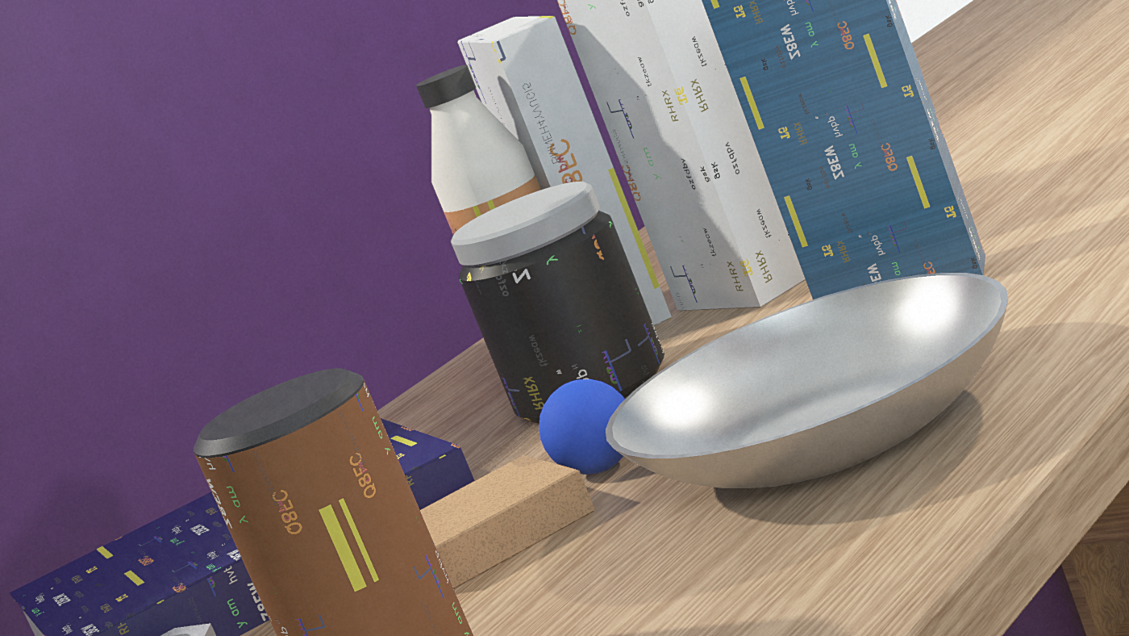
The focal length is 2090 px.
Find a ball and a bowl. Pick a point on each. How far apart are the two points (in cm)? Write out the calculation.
Ball: pixel (580, 425), depth: about 92.2 cm
Bowl: pixel (814, 383), depth: about 92.0 cm
Offset in the image plane: about 10.5 cm
Depth offset = 92.2 - 92.0 = 0.2 cm
Total distance = sqrt(offset in the image plane^2 + depth offset^2) = sqrt(10.5^2 + 0.2^2) = 10.5 cm
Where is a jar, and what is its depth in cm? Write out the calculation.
Location: (556, 297)
Edge pixels: (482, 333), (633, 273)
Apparent span = sqrt((633 - 482)^2 + (333 - 273)^2) = 162 px
Actual span: about 8.1 cm
Depth = focal length * actual span / apparent span = 2090 * 8.1 / 162 = 104.5 cm
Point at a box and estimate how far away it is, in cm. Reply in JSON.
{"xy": [504, 515], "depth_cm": 87.9}
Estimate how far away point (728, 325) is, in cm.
109.8
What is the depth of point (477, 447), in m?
1.060
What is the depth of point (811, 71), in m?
0.989
